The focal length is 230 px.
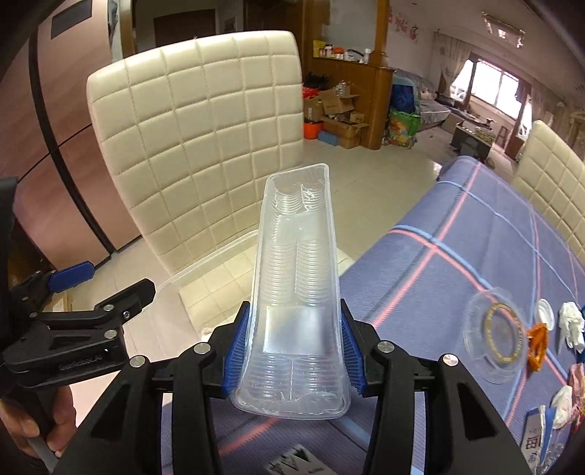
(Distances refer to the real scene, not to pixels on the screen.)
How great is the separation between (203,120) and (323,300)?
13.52 inches

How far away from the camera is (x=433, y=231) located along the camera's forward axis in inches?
7.69

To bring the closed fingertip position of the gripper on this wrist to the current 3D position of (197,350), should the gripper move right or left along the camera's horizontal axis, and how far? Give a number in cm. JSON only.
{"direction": "left", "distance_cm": 3.6}

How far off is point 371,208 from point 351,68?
4.699 feet

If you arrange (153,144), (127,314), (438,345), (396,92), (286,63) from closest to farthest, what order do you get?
(127,314)
(438,345)
(153,144)
(286,63)
(396,92)

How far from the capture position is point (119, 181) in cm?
26.1

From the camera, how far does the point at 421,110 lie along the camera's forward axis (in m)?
2.321

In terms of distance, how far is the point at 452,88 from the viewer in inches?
127.12

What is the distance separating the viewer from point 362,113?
5.873 ft

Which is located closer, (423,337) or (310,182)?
(423,337)

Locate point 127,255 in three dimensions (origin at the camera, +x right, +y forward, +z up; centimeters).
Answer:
(-101.9, 112.0, -4.4)

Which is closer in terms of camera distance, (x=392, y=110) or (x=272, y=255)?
(x=272, y=255)

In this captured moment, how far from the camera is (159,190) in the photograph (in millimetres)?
323

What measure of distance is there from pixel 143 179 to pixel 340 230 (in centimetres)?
110.5

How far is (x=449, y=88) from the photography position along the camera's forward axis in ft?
10.737

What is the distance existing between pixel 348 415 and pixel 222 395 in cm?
8.2

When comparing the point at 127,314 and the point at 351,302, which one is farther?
the point at 351,302

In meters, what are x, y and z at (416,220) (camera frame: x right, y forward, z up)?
(0.131, 0.211, 0.030)

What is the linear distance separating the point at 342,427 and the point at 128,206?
40.3 centimetres

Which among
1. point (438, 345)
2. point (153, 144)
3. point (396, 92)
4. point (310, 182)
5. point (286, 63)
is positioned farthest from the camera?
point (396, 92)

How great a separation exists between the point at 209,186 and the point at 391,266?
35.0cm

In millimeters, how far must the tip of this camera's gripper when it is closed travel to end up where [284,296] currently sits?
12

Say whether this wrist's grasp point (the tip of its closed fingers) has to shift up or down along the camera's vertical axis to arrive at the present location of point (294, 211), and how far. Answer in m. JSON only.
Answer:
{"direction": "up", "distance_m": 0.066}

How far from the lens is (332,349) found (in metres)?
0.117

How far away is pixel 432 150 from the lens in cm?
218.3

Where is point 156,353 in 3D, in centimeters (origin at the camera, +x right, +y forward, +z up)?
(-59.0, 77.0, -45.5)

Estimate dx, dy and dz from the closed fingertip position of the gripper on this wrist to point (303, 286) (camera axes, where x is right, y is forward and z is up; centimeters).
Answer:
(0.6, 1.0, 1.3)
